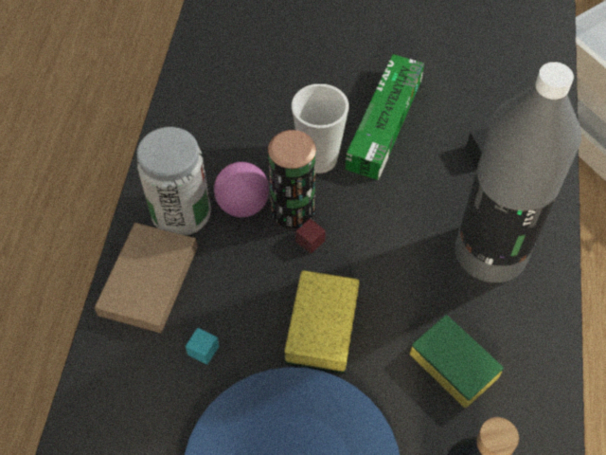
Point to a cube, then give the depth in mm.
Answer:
(202, 346), 932 mm

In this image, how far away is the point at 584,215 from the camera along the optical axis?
75.31 inches

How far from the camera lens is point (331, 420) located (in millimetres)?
907

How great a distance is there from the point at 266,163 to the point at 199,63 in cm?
19.9

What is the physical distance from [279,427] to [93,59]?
1.50 meters

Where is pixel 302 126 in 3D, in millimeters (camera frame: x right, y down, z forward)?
(-1, -120, 1007)

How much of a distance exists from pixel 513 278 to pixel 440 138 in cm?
22.0

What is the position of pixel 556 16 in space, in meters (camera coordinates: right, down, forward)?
(0.370, -0.308, 1.239)

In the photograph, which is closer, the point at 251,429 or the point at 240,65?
the point at 251,429

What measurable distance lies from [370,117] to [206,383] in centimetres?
40.0

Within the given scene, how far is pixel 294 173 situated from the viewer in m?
0.94

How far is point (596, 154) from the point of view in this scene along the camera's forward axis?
6.335 feet

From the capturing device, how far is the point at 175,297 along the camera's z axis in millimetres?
989

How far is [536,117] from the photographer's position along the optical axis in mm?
786

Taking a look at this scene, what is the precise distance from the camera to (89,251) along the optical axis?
186.2 cm

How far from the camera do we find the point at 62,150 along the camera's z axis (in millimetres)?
2011

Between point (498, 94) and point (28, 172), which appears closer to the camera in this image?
point (498, 94)

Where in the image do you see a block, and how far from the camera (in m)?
[310,236], 1.008 m
